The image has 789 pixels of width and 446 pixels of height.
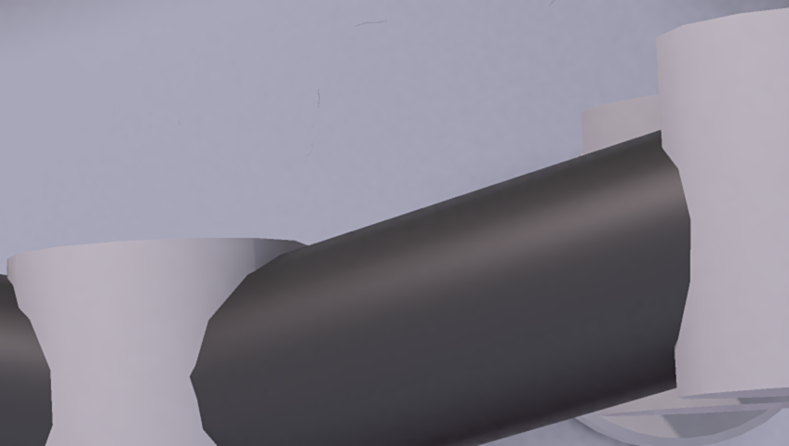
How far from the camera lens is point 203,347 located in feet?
3.334

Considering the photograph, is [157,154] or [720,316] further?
[157,154]

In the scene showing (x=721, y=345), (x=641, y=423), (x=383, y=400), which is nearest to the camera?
(x=721, y=345)

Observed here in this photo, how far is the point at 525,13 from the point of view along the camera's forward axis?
1.332 meters

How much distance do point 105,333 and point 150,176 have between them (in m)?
0.307

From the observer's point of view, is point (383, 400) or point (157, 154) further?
point (157, 154)

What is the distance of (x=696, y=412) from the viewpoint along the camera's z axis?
1173mm

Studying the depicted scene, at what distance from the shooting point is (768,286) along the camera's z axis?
3.003 feet

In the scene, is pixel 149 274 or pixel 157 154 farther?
pixel 157 154

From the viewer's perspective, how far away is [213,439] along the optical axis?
1015mm

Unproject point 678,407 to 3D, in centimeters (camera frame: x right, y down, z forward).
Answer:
(10.4, 6.8, 109.6)

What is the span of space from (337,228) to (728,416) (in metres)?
0.190

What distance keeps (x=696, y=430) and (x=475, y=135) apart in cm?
16.4

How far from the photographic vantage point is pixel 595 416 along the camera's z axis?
128.3cm

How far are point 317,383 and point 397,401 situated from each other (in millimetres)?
28

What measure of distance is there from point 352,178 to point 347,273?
0.326m

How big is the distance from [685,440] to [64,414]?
35.5 centimetres

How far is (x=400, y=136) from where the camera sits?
1.325 meters

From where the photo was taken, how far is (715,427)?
1.284 m

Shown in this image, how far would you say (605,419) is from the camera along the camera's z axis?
1282 millimetres

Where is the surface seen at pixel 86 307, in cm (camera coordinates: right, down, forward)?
(-10.5, 2.9, 102.1)

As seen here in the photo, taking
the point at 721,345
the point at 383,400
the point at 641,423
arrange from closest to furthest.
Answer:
the point at 721,345, the point at 383,400, the point at 641,423

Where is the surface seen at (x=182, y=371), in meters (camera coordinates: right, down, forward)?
(-0.072, 0.050, 1.015)
